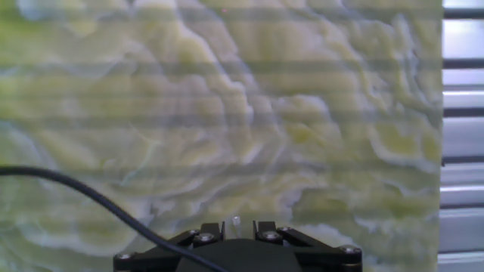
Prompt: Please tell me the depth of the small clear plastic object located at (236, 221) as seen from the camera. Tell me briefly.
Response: Approximately 10.7 in.

